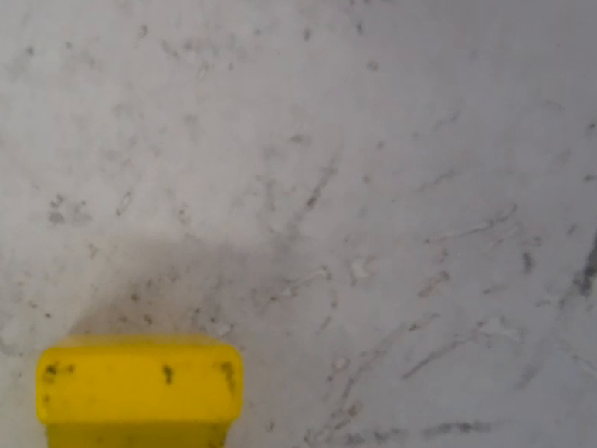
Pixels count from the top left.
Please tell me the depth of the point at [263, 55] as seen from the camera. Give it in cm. 10.7 cm.
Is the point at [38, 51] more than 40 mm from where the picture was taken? Yes.
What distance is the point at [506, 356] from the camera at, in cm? 11.8 cm.
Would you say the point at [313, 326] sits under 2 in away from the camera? No.
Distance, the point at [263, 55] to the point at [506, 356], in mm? 75 mm.
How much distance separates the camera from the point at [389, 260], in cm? 11.1 cm.
